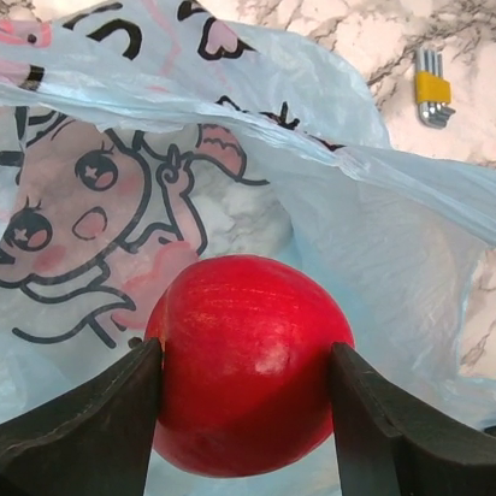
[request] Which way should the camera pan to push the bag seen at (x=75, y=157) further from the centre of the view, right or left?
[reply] Right.
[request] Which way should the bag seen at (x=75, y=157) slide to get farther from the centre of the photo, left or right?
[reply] Left.
